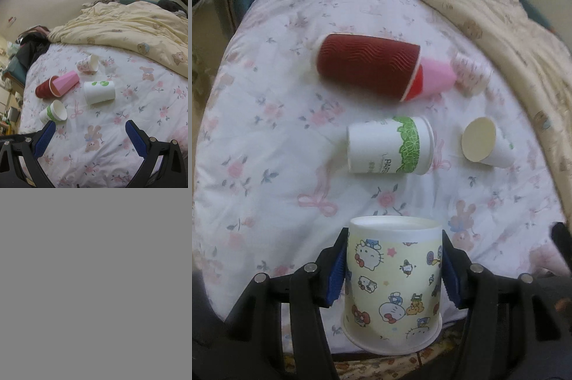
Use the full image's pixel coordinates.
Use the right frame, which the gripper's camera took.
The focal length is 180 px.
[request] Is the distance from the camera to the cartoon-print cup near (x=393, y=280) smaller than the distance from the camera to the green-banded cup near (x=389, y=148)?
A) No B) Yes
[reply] B)
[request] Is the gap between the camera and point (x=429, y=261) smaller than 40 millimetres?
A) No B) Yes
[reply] A)
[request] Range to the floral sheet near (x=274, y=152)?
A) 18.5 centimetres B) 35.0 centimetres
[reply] A)
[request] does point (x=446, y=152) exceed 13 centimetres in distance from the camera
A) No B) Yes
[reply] B)
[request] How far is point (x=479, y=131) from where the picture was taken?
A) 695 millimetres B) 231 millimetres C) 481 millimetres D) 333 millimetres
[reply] B)
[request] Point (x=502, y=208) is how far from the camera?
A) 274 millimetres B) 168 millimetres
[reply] A)
